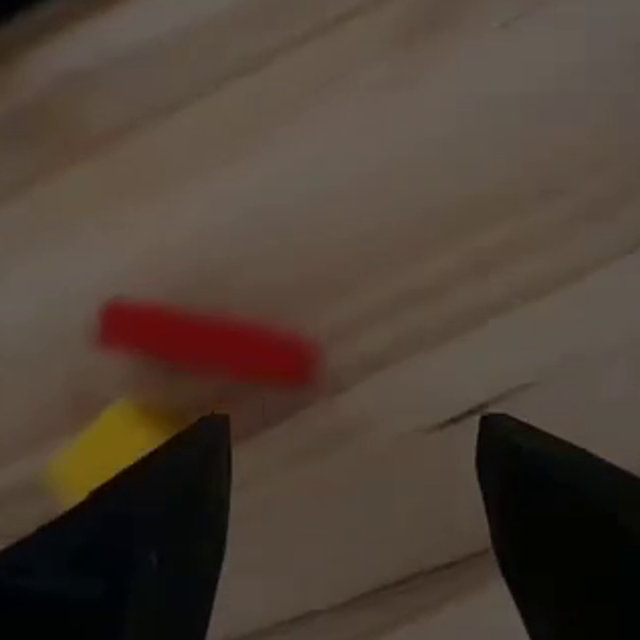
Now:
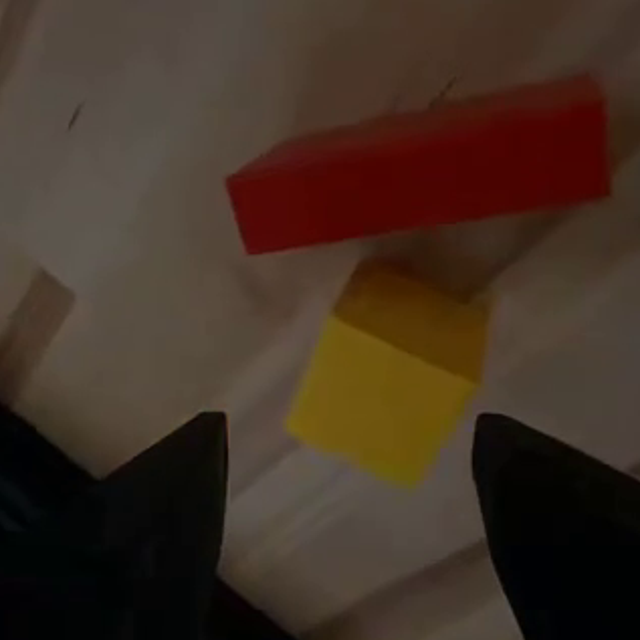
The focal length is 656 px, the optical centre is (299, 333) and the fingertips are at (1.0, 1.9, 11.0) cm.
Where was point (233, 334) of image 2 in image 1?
[39, 423]
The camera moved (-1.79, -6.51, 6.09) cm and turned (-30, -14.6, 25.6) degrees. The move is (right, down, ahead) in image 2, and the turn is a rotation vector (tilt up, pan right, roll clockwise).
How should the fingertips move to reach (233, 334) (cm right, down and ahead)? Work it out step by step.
In image 1: (39, 423)
Lens distortion: small
With the camera's turn undone = (39, 423) rotated by (30, 14.6, -25.6) degrees = (197, 149)
Disparity in y = 149 − 334 = -185 px
Pixels from centre = 149 − 333 = -184 px
Depth = (focal length × move down − pixels from centre × move ahead) / disparity = (656 × (-6.51) − (-184) × 6.09) / (-185) = (-4270.56 − (-1120.56)) / (-185) = -3150 / (-185) = 17.0 cm
Right of the camera = (x − centre x) × depth / focal length = (233 − 299) × 17.0 / 656 = -1.7 cm
Down from the camera = (y − centre y) × depth / focal length = (334 − 333) × 17.0 / 656 = 0.0 cm
From the fingertips = (right, down, depth) − fingertips = (-1.7, 0.0, 17.0) − (1.0, 1.9, 11.0) = (-2.7, -1.9, 6.0) cm
Is that point where the fingertips would close? no
